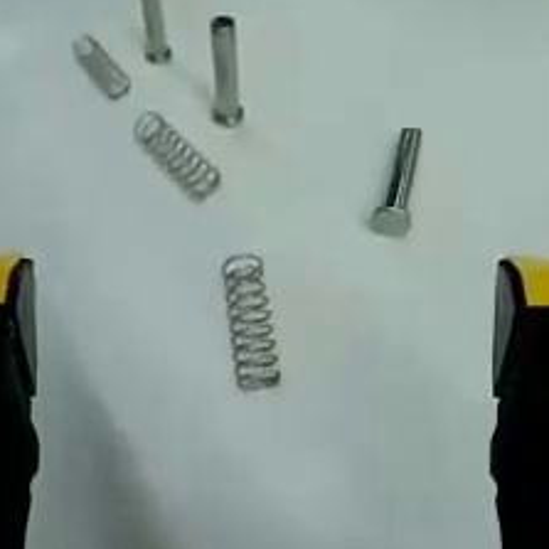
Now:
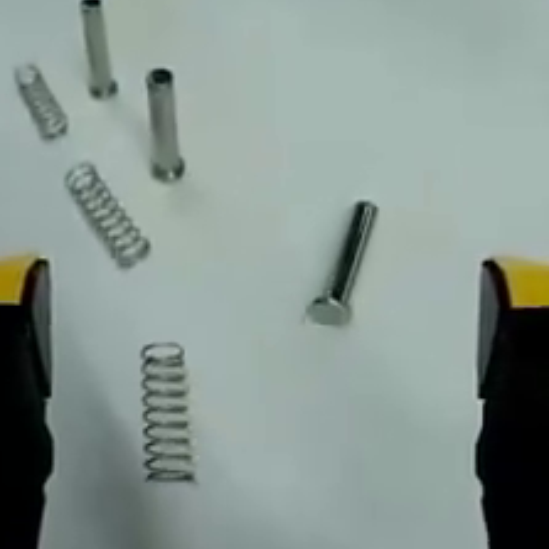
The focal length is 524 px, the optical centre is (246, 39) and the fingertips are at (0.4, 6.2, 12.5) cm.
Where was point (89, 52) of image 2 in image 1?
[146, 20]
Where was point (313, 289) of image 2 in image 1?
[373, 201]
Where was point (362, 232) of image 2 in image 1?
[410, 152]
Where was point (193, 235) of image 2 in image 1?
[258, 167]
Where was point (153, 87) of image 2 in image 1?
[217, 33]
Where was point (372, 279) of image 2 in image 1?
[424, 192]
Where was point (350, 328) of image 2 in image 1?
[409, 238]
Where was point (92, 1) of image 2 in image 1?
out of view
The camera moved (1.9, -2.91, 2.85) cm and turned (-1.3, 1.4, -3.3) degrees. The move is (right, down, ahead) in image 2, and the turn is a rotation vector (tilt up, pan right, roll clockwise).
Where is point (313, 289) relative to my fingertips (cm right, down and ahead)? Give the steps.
In image 1: (373, 201)
Lens distortion: too large to triangulate
Depth ≈ 19.1 cm
Right of the camera ≈ 2.7 cm
Down from the camera ≈ 10.0 cm
Offset = (right, down, depth) - fingertips = (2.7, 10.0, 19.1) - (0.4, 6.2, 12.5) = (2.3, 3.8, 6.6) cm
Would the fingertips close on that exact spot? no
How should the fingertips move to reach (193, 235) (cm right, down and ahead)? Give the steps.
In image 1: (258, 167)
Lens distortion: too large to triangulate
Depth ≈ 21.1 cm
Right of the camera ≈ -2.3 cm
Down from the camera ≈ 8.3 cm
Offset = (right, down, depth) - fingertips = (-2.3, 8.3, 21.1) - (0.4, 6.2, 12.5) = (-2.7, 2.1, 8.6) cm
Would the fingertips close on that exact spot? no
